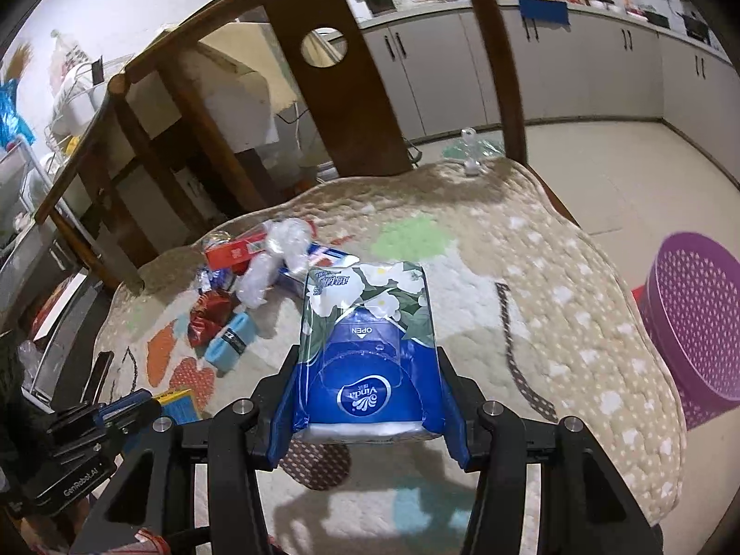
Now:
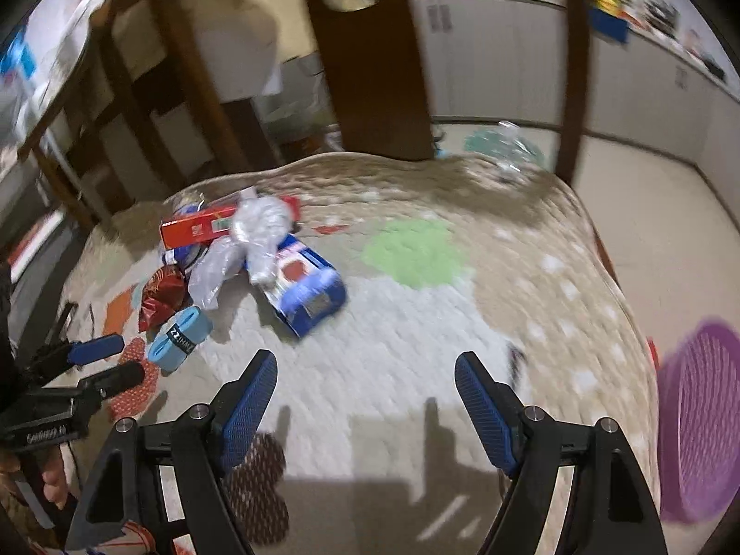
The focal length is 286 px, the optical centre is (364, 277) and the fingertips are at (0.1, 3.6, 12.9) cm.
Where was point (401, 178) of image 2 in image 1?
[388, 190]
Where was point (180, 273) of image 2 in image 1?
[224, 292]
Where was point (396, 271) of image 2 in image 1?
[399, 255]
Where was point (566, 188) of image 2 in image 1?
[520, 166]
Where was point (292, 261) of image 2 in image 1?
[319, 259]
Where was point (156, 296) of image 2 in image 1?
[204, 315]
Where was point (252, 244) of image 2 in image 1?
[287, 252]
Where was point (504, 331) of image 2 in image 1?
[488, 275]
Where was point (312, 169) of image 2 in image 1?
[317, 197]
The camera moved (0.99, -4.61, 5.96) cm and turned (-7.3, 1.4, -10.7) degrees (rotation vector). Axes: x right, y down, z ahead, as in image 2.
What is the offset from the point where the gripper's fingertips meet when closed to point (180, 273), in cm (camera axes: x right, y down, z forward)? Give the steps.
Match in image 1: (224, 292)
Lens distortion: significant, but it mostly cancels in the depth
Without the rotation = (224, 292) rotated by (7.3, -1.4, 10.7) degrees = (217, 228)
Parallax in y = 228 − 273 = -45 px
Pixels from centre = 228 − 277 = -49 px
Depth = (focal length × move down − pixels from centre × move ahead) ÷ parallax = (286 × (-4.61) − (-49) × 5.96) ÷ (-45) = (-1318.46 − (-292.04)) ÷ (-45) = -1026.42 ÷ (-45) = 22.8 cm
Right of the camera ≈ -17.3 cm
Down from the camera ≈ -0.4 cm
Offset = (right, down, depth) − fingertips = (-17.3, -0.4, 22.8) − (0.1, 3.6, 12.9) = (-17.4, -4.0, 9.9) cm
Is that point where the fingertips would close? no
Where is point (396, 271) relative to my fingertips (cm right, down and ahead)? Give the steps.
Match in image 1: (399, 255)
Lens distortion: small
Without the rotation = (399, 255) rotated by (7.3, -1.4, 10.7) degrees = (399, 225)
Parallax in y = 225 − 271 = -46 px
Pixels from centre = 225 − 277 = -52 px
Depth = (focal length × move down − pixels from centre × move ahead) ÷ parallax = (286 × (-4.61) − (-52) × 5.96) ÷ (-46) = (-1318.46 − (-309.92)) ÷ (-46) = -1008.54 ÷ (-46) = 21.9 cm
Right of the camera = (x − centre x) × depth ÷ focal length = (396 − 364) × 21.9 ÷ 286 = 2.5 cm
Down from the camera = (y − centre y) × depth ÷ focal length = (271 − 277) × 21.9 ÷ 286 = -0.5 cm
Offset = (right, down, depth) − fingertips = (2.5, -0.5, 21.9) − (0.1, 3.6, 12.9) = (2.4, -4.1, 9.0) cm
Is that point where the fingertips would close? no
